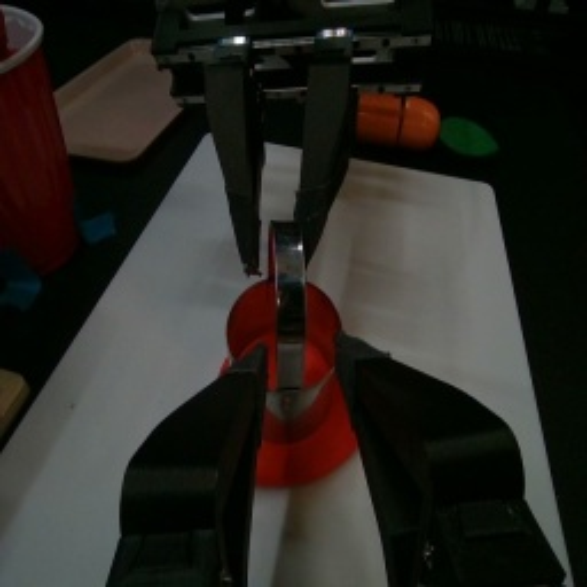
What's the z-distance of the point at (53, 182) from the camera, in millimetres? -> 222 millimetres
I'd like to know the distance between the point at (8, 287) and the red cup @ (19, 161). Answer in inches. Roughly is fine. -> 3 inches
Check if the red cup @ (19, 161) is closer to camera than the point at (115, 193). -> yes
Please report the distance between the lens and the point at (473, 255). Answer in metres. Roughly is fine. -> 0.26 metres
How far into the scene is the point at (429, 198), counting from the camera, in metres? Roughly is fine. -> 0.29 metres
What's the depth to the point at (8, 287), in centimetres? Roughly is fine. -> 23 centimetres
